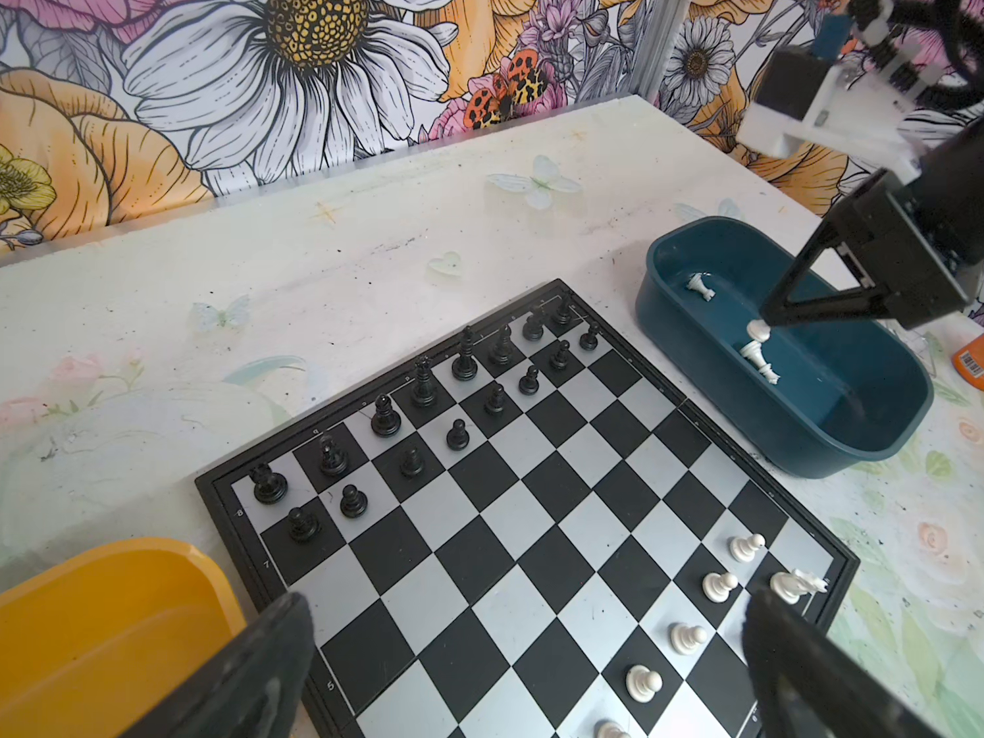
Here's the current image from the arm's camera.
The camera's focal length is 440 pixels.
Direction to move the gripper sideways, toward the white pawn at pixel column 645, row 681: right.
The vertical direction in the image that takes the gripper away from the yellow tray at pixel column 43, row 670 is up.
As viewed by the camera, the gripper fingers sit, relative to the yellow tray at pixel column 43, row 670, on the right.
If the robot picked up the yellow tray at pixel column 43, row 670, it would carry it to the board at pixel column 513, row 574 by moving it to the right in the frame.
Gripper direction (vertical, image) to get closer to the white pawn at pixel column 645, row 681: down.
